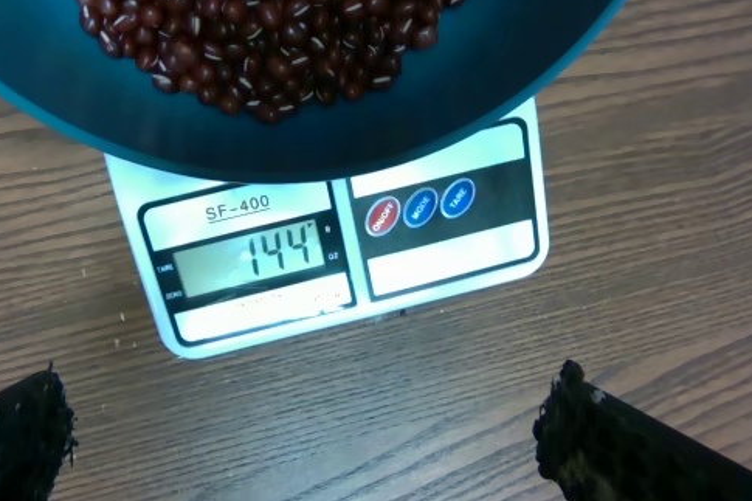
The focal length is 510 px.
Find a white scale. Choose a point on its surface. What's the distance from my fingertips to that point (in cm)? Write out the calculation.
Where the fingertips would meet: pixel (312, 403), depth ≈ 9.5 cm
White scale: pixel (275, 261), depth ≈ 18.4 cm
Ahead = object depth − fingertip depth = 18.4 − 9.5 = 8.9 cm
Right of the fingertips ≈ -1.4 cm
Down from the fingertips ≈ -2.0 cm
Total distance = √(ahead² + right² + down²) = √(8.9² + (-1.4)² + (-2.0)²) = 9.2 cm
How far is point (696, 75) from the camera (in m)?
0.21
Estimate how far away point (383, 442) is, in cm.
21.4
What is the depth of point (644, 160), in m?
0.21
